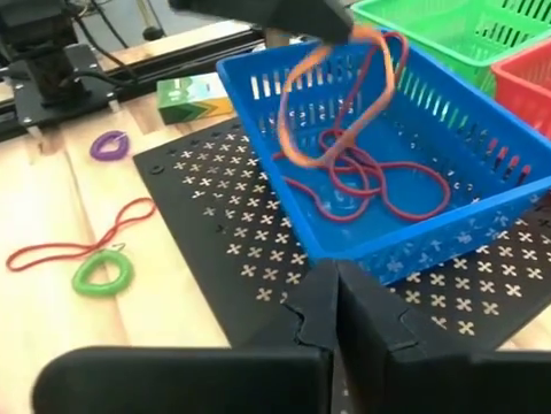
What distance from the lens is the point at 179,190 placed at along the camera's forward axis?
229 mm

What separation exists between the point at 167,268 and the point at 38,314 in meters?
0.112

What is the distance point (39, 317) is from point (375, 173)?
311mm

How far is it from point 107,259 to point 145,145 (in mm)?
180

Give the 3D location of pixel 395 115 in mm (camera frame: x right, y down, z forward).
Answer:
(79, -60, 239)

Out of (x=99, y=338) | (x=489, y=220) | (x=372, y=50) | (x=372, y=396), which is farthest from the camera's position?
(x=99, y=338)

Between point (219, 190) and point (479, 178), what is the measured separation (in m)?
0.144

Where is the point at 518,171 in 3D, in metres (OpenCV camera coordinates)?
(0.109, -0.016, 0.159)

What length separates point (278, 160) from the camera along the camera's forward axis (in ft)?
0.763

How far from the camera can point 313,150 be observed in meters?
0.237

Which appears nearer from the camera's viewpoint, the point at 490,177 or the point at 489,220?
the point at 489,220

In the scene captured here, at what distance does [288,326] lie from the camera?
66 millimetres

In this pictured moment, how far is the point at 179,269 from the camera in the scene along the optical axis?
355 mm

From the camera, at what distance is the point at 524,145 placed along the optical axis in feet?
0.500

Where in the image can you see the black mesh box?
(238,219)

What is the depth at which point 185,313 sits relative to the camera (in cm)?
32.4

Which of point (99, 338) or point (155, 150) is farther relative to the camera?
point (99, 338)

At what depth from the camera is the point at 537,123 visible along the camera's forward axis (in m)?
0.177
